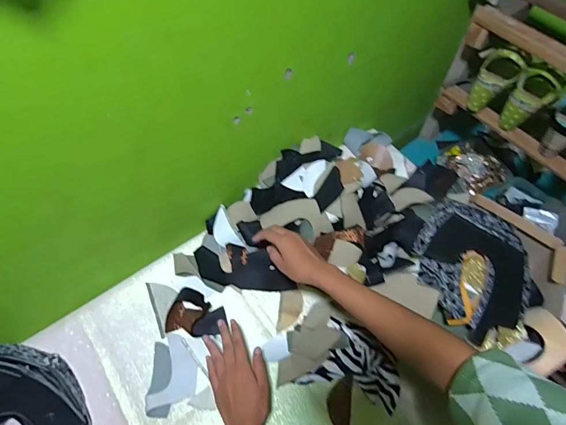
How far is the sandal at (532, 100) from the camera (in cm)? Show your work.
Opposite edges: (554, 69), (503, 130)
Real size ≈ 17.0 cm
Size in pixels = √((554 − 503)² + (130 − 69)²) = 80 px
Focal length ≈ 350 px
Depth = focal length × real size ÷ size in pixels = 350 × 17.0 ÷ 80 = 74.4 cm
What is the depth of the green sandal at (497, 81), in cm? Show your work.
Opposite edges: (518, 48), (470, 111)
Real size ≈ 17.7 cm
Size in pixels = √((518 − 470)² + (111 − 48)²) = 79 px
Depth = focal length × real size ÷ size in pixels = 350 × 17.7 ÷ 79 = 78.4 cm
